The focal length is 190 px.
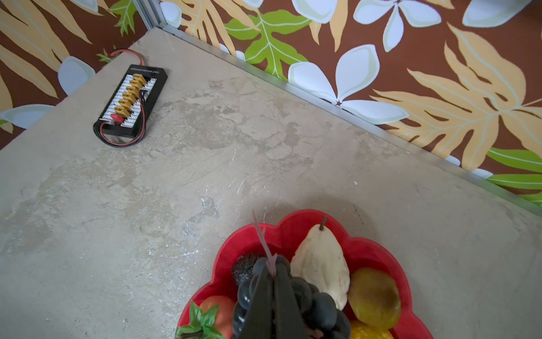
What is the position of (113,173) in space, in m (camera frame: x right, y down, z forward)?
(-0.248, 0.007, 0.301)

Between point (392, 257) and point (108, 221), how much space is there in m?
0.376

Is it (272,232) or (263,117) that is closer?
(272,232)

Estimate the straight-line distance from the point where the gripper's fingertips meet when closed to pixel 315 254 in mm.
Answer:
114

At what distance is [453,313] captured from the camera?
23.9 cm

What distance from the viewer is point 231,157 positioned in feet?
1.033

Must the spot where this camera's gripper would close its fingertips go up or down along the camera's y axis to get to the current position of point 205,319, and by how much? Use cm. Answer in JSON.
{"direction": "down", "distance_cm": 7.8}

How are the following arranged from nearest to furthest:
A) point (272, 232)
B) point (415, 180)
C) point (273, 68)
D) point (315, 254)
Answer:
point (315, 254) < point (272, 232) < point (415, 180) < point (273, 68)

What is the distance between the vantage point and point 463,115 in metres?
0.278

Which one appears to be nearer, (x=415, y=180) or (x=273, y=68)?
(x=415, y=180)

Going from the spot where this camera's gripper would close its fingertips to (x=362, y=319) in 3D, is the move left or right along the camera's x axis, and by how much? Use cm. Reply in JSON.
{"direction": "right", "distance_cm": 9.5}

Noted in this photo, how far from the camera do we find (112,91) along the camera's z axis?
36.2 centimetres

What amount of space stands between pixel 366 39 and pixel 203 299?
0.373m

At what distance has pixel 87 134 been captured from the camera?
12.85 inches

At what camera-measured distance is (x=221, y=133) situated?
0.332m

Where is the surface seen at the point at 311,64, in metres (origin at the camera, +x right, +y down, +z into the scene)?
(0.075, -0.178, 0.349)

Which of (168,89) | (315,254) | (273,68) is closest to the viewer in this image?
(315,254)

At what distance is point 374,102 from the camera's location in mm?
338

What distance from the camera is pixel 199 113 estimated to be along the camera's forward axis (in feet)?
1.140

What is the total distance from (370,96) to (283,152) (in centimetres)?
18.0

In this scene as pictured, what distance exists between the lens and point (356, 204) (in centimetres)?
29.0

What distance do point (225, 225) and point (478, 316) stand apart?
34.1 cm

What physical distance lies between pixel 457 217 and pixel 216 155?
0.381 m

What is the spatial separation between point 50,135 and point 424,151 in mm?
654

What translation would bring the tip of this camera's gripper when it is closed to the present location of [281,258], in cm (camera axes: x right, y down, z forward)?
(0.7, -0.2, 1.6)

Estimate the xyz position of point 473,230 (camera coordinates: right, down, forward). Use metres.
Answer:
(0.297, 0.085, 0.279)

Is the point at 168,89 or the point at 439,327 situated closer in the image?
the point at 439,327
